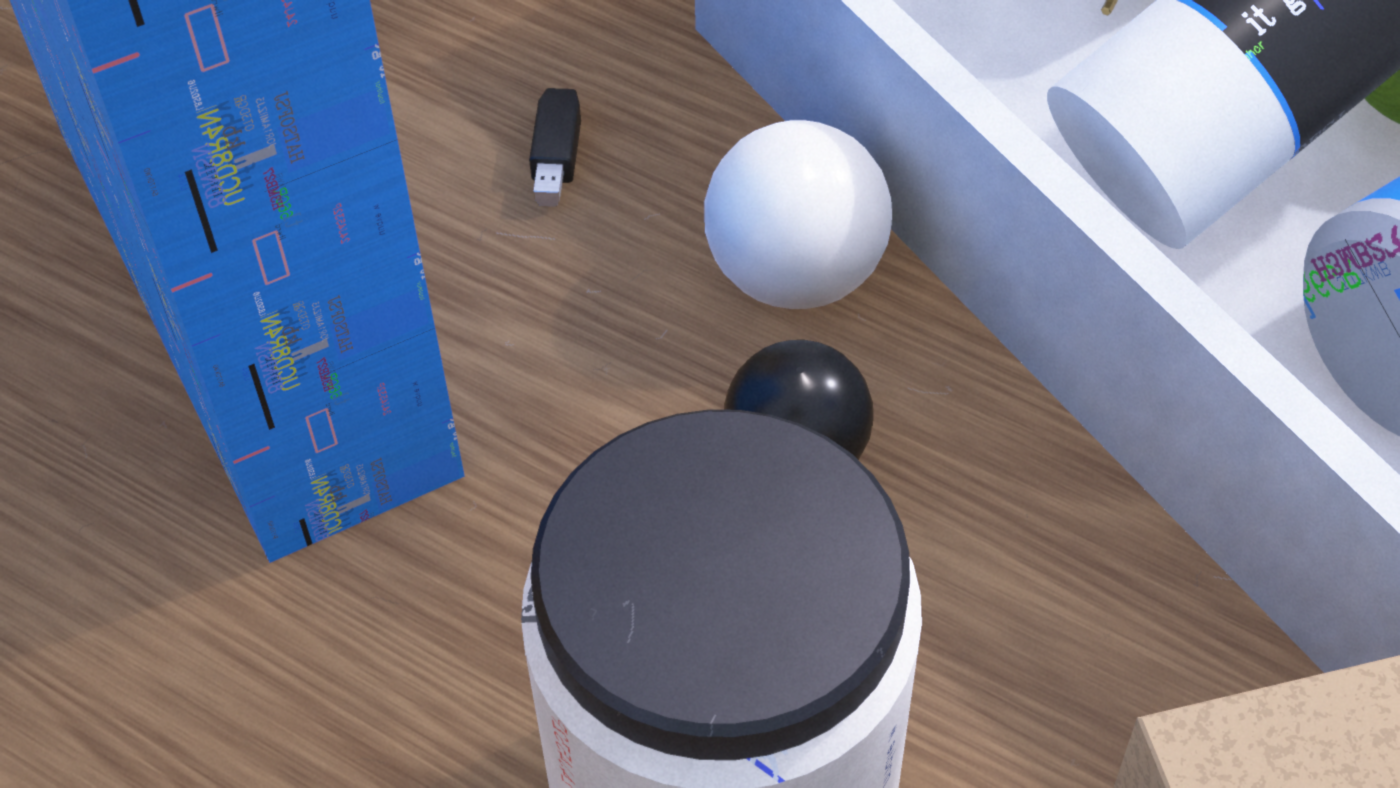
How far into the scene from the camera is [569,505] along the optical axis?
1.495ft

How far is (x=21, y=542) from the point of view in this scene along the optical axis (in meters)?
0.600

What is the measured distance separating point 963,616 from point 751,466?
142mm

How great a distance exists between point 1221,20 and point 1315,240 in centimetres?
7.0

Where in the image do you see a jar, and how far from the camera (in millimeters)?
(721, 612), 439 millimeters

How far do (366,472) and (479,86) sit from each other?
0.569ft

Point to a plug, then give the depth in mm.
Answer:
(554, 143), 670 mm

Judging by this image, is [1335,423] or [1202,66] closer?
[1335,423]

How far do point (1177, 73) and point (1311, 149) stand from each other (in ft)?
0.401

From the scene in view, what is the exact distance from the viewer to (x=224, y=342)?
51.5 centimetres

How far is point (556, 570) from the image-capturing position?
1.463 feet

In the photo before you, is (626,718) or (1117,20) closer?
(626,718)

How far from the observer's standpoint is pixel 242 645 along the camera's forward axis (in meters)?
0.579

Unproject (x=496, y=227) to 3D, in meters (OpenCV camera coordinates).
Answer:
(-0.065, -0.053, 0.666)

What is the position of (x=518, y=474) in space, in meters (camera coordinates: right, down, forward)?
(-0.053, 0.024, 0.611)

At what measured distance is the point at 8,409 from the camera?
0.627 meters

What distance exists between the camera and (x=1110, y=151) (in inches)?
23.32

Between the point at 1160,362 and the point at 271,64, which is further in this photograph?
the point at 1160,362

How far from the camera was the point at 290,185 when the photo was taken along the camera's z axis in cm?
48.5
